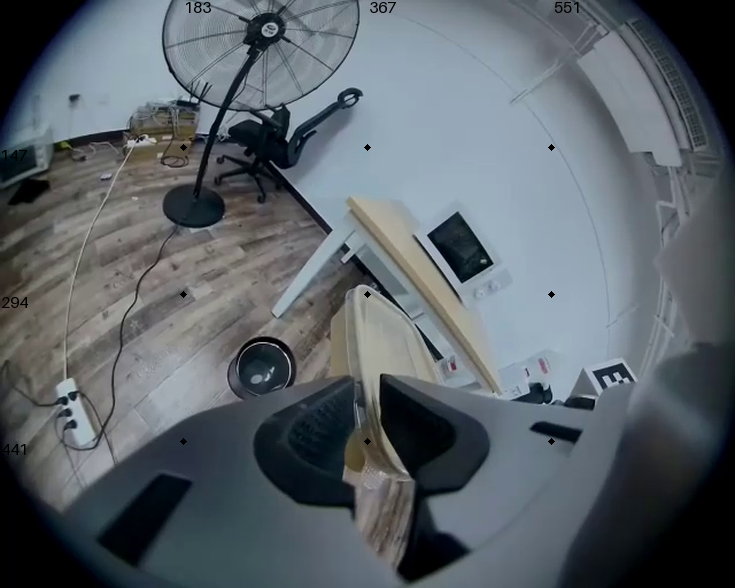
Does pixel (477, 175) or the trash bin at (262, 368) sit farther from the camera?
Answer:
pixel (477, 175)
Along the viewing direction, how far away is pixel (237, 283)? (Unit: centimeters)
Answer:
89.6cm
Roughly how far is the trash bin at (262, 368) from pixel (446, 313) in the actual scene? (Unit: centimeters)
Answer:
86.2cm
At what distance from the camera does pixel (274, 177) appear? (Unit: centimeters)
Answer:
162.2cm
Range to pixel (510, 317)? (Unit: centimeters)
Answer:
164.7cm
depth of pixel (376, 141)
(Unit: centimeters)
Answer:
133.3cm
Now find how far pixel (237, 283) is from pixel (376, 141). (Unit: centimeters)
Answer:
165.4cm
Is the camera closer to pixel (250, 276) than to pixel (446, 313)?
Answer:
no
